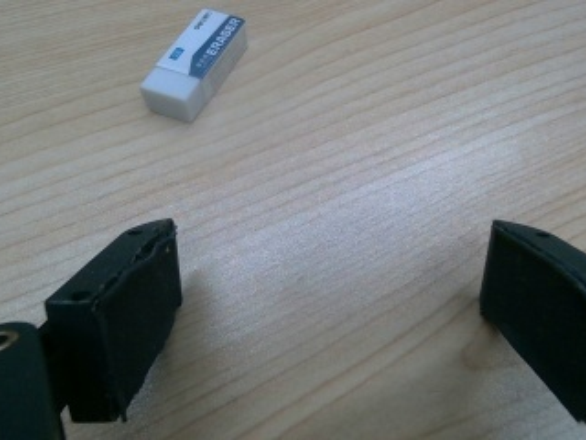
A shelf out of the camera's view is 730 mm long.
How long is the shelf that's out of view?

730 mm

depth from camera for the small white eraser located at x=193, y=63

Somewhere near 12.8 cm.

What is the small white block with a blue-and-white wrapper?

An eraser

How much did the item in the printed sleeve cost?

The photo can't show what it cost.

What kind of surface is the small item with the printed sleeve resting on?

A light wood-grain surface

